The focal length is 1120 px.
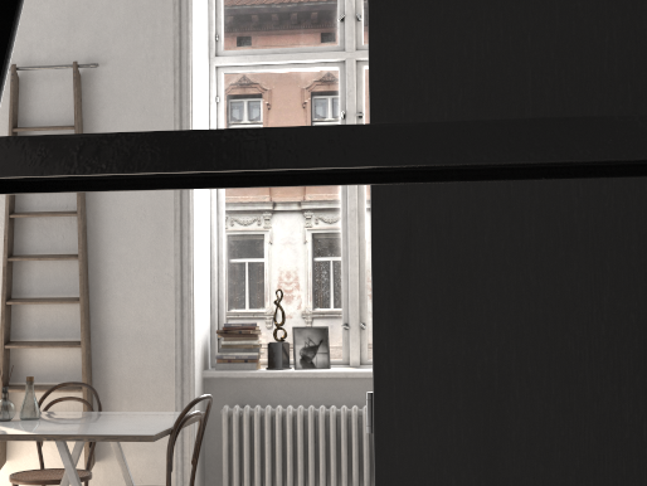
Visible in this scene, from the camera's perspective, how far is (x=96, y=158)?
589mm

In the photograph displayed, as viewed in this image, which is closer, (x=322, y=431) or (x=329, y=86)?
(x=322, y=431)

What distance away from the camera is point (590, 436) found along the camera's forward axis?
45.3 inches

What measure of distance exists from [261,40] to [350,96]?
2.24 ft

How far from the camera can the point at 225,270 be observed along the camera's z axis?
6.98 meters

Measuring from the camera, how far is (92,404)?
647 centimetres

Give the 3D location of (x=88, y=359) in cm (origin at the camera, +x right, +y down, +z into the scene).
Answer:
(-137, 68, 645)

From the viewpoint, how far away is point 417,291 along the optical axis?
118 centimetres

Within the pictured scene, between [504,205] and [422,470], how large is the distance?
288mm

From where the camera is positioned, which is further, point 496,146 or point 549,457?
point 549,457

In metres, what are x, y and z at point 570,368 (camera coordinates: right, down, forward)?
(0.25, 0.13, 1.16)

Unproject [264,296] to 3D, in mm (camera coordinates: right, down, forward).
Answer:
(-366, 333, 6943)

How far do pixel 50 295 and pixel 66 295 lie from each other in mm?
93

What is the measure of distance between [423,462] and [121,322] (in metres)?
5.50

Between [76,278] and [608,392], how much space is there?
5.67m

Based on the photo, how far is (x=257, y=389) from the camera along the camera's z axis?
6.68 m

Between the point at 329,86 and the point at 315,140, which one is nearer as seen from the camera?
the point at 315,140

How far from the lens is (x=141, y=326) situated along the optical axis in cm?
649

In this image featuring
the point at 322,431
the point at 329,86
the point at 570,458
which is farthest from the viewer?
the point at 329,86

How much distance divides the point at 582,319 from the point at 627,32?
300 mm

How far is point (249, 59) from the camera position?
22.9 ft

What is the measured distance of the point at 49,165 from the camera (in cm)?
59

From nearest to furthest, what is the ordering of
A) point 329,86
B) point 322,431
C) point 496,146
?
point 496,146
point 322,431
point 329,86
